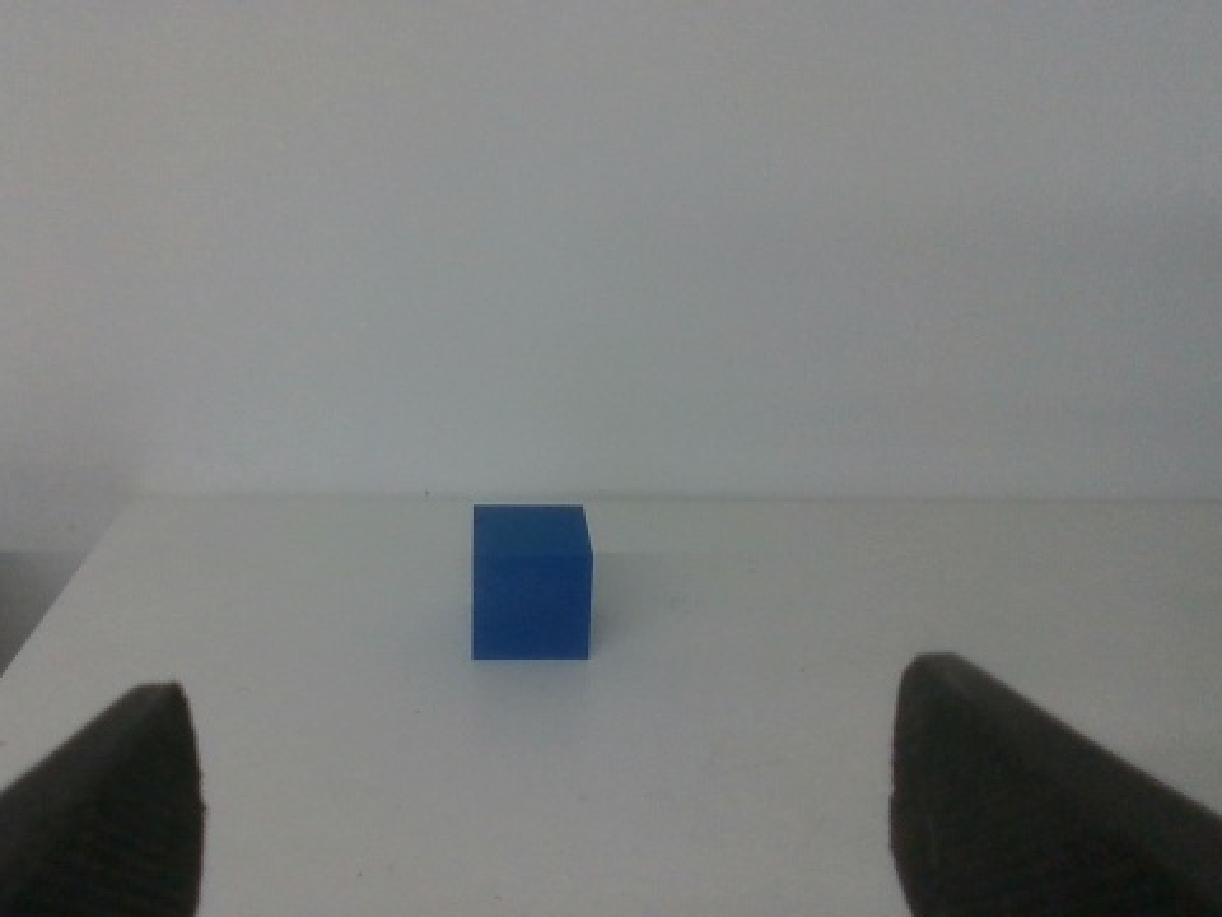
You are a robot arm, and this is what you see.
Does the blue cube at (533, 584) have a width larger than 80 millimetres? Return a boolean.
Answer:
False
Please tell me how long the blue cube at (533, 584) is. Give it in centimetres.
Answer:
About 7.0 centimetres
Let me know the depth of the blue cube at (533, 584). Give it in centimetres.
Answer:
About 47.8 centimetres
